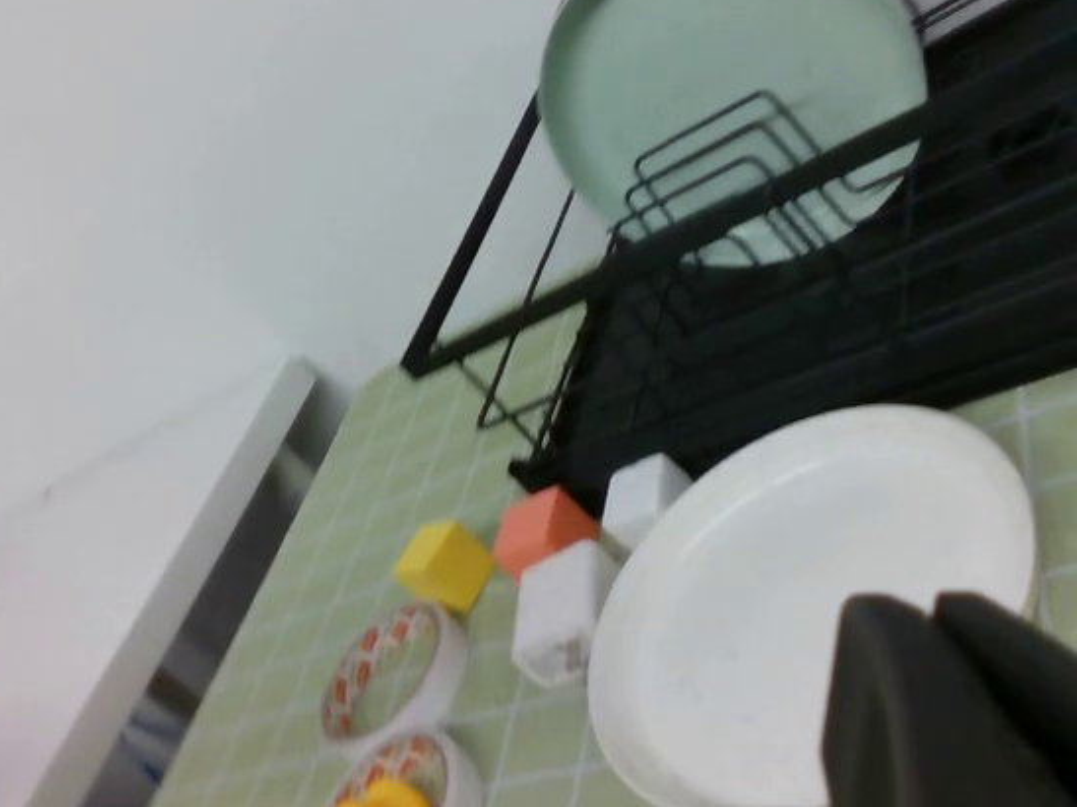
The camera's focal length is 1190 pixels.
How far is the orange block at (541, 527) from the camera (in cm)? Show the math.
Physical span ≈ 4.7 cm
Endpoints: (494, 553), (579, 508)
Apparent span = sqrt((579 - 494)^2 + (553 - 508)^2) = 96 px
Depth = focal length * physical span / apparent span = 1190 * 4.7 / 96 = 58.3 cm
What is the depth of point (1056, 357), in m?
0.437
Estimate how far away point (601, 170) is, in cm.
63.6
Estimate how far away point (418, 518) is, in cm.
68.3
